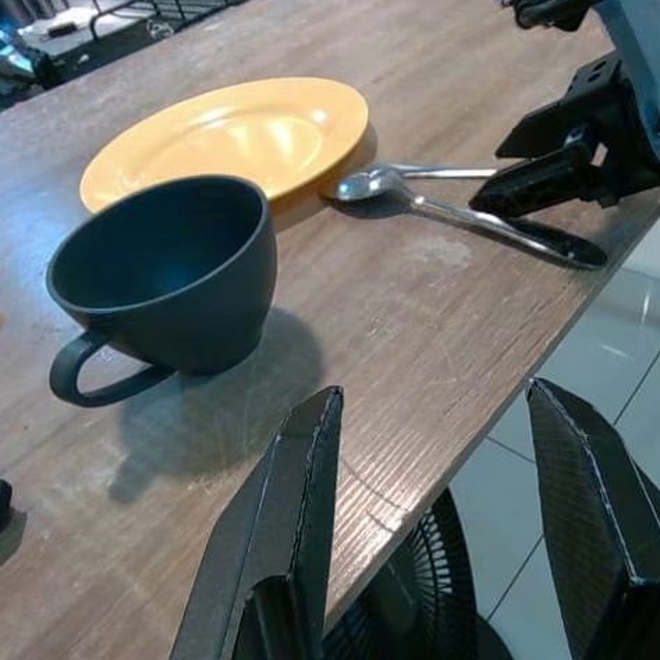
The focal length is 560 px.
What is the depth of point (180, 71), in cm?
59.3
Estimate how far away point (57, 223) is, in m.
0.395
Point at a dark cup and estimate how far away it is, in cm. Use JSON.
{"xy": [163, 280], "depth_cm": 27.5}
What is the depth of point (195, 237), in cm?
27.5
